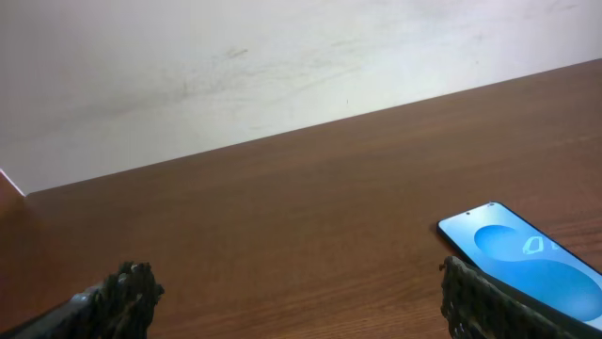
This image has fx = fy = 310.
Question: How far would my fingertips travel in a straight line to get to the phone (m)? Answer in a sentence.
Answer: The gap is 0.267 m.

